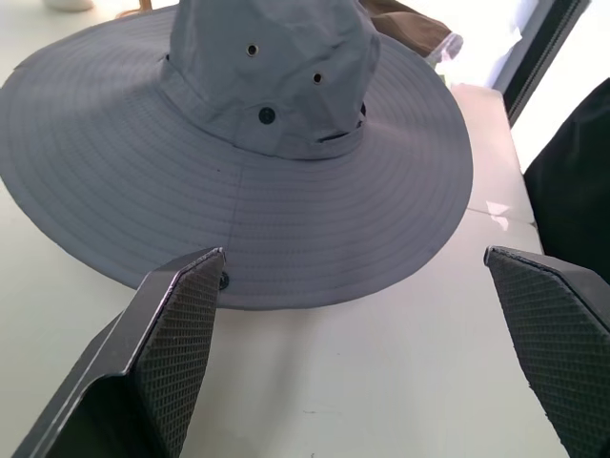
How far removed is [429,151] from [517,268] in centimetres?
13.5

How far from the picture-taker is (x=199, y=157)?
159 mm

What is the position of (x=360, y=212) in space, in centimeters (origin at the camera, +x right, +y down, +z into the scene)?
(2.7, -0.7, 16.8)

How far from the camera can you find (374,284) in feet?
0.518

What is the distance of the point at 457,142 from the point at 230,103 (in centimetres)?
13.0

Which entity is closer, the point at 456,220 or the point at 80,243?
the point at 80,243

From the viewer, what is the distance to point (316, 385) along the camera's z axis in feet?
0.630

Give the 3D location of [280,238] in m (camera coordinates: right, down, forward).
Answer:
(-0.008, 0.004, 0.159)

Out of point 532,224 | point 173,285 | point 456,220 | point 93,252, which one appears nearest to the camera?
point 173,285

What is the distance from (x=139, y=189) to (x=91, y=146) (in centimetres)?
3.2

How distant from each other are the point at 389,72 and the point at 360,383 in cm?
18.1

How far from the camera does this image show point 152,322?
0.209 feet

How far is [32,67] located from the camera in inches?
6.99

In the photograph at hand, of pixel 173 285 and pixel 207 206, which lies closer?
pixel 173 285

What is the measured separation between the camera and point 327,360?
0.202m

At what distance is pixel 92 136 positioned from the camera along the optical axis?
160 mm

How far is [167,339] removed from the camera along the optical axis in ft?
0.218

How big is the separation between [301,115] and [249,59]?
1.23 inches

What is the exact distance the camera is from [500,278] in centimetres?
9.6

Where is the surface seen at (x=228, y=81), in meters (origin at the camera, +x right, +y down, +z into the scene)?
(-0.030, -0.062, 0.158)

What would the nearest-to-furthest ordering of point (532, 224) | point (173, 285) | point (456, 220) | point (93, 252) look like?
point (173, 285), point (93, 252), point (456, 220), point (532, 224)

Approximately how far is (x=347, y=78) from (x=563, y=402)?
0.440 feet

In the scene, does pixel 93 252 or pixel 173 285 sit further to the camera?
pixel 93 252
